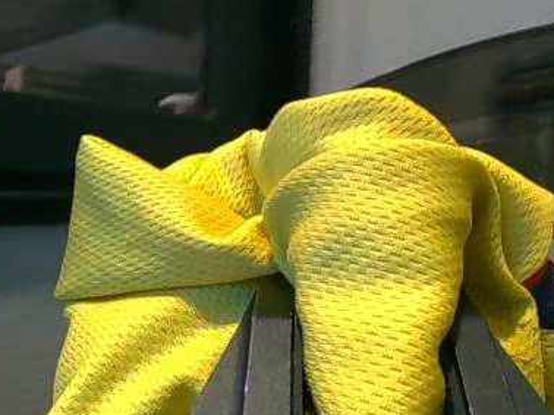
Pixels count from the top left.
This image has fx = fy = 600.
From where the picture was taken, point [129, 176] is about 11.3 cm away.
From where the picture was taken, point [378, 313] is about 7.3 cm away.
From where the picture was taken, point [433, 401] is about 7.1 cm away.
From where the picture was taken, point [235, 261] is about 10.3 cm away.
From where the picture was taken, point [343, 233] is about 7.7 cm away.
From where the picture was taken, point [299, 346] is about 8.2 cm away.
